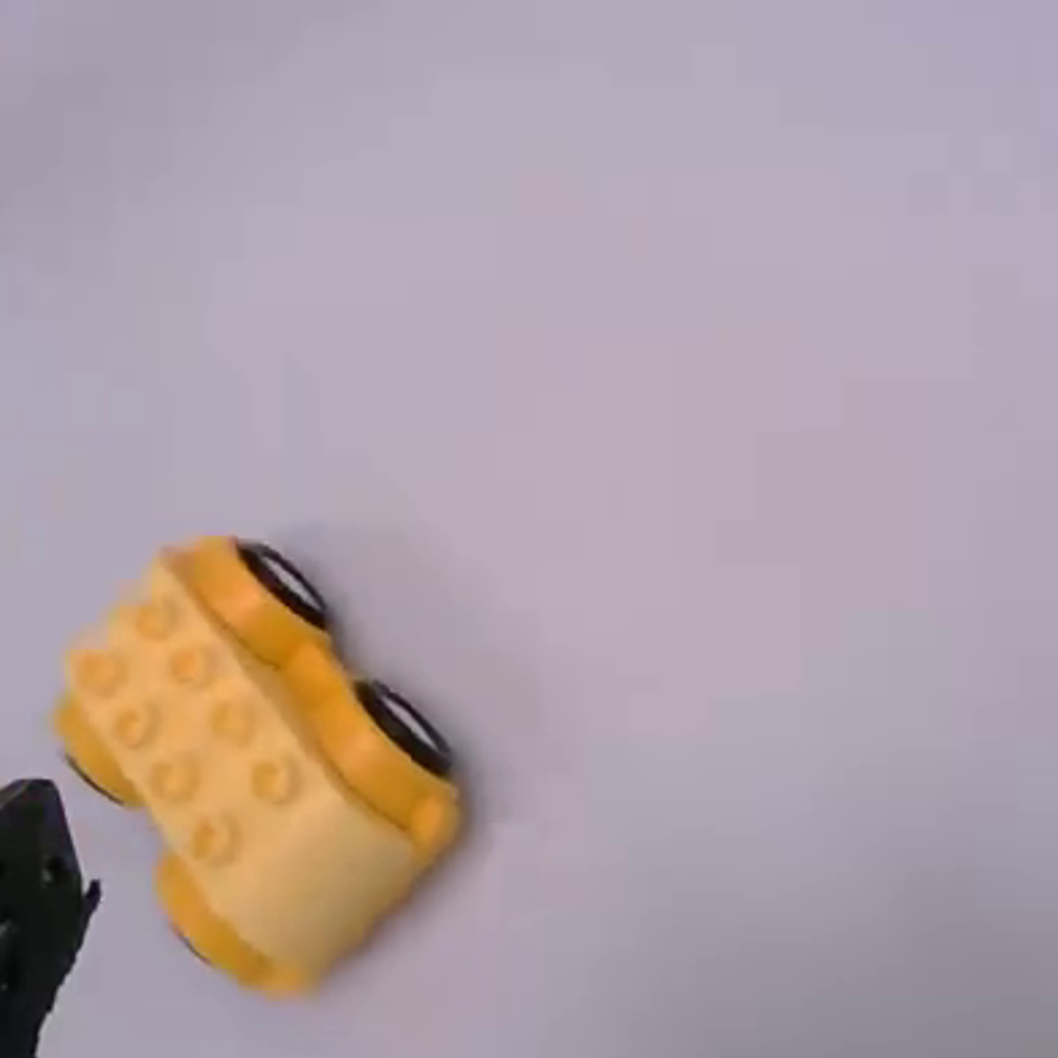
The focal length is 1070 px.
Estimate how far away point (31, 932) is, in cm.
8.9
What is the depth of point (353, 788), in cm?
21.2
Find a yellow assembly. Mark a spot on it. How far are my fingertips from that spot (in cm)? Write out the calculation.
Where the fingertips would meet: at (595, 834), depth ~ 9.5 cm
Yellow assembly: at (299, 791), depth ~ 20.5 cm
Forward = object depth - fingertip depth = 20.5 - 9.5 = 11.0 cm
Right of the fingertips ~ -5.7 cm
Down from the fingertips ~ 3.2 cm
Total distance = sqrt(forward**2 + right**2 + down**2) = sqrt(11.0**2 + (-5.7)**2 + 3.2**2) = 12.8 cm
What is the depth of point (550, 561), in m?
0.25
